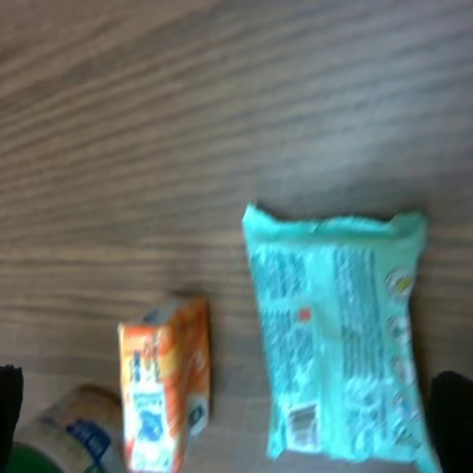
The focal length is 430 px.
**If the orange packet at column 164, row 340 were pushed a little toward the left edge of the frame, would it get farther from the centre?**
yes

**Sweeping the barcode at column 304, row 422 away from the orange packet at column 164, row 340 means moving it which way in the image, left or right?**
right

